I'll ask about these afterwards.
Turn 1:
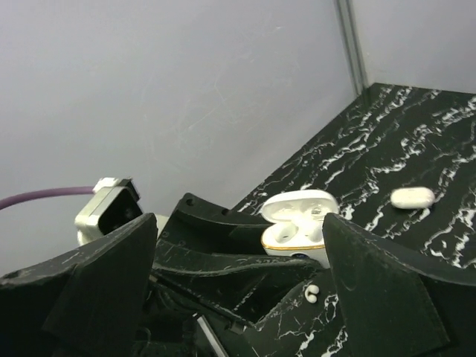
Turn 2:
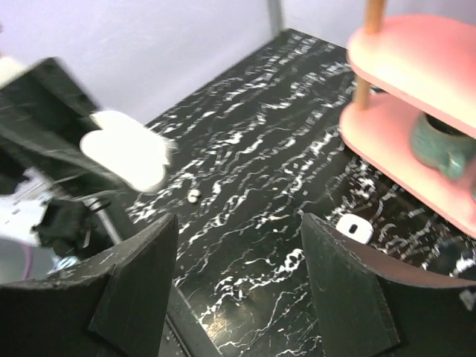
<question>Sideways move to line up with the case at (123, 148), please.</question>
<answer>85mm left</answer>
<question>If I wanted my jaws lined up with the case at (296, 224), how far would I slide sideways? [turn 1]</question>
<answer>39mm right</answer>
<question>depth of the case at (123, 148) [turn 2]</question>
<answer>Roughly 214mm</answer>
